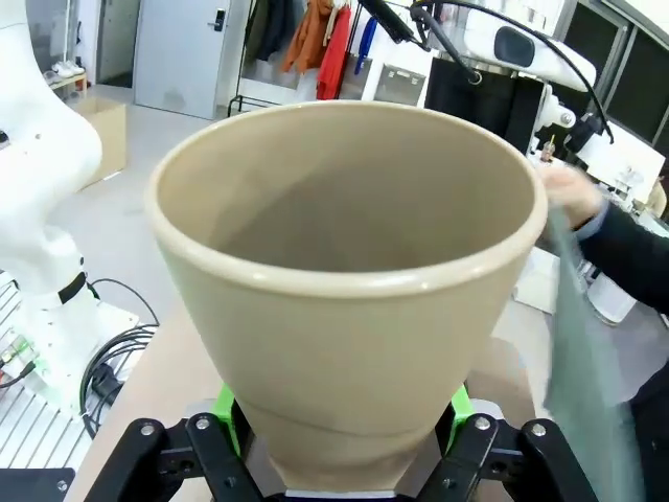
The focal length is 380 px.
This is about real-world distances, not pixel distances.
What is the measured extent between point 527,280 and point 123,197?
2662mm

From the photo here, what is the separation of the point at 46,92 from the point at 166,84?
3.63 meters

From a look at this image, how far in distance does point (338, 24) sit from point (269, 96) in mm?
1104

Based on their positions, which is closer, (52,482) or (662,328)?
(52,482)

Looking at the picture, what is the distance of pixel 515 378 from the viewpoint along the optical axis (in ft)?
1.90

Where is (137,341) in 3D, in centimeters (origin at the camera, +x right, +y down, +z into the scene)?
(-34.5, 13.9, 57.5)

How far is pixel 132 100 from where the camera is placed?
356.6 cm

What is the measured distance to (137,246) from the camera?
1873mm

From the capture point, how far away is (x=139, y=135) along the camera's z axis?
2934mm

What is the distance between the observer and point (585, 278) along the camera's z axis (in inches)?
107.87

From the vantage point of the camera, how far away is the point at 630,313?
2665mm

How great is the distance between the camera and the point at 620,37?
259.5cm

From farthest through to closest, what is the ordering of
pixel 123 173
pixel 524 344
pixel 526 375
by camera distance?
pixel 123 173 > pixel 524 344 > pixel 526 375

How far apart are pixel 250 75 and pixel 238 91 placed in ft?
0.70

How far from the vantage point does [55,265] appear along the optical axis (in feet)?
1.32

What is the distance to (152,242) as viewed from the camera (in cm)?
193.1

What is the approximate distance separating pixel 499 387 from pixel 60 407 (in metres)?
0.72

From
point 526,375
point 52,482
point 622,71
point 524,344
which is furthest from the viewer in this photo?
point 622,71

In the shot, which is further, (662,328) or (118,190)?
(662,328)

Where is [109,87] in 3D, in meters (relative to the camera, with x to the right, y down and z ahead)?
(-2.938, -2.204, 3.859)

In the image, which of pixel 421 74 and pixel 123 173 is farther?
pixel 421 74

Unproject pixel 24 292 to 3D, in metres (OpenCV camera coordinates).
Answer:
(-0.436, 0.044, 0.394)

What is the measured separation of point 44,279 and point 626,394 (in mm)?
2820
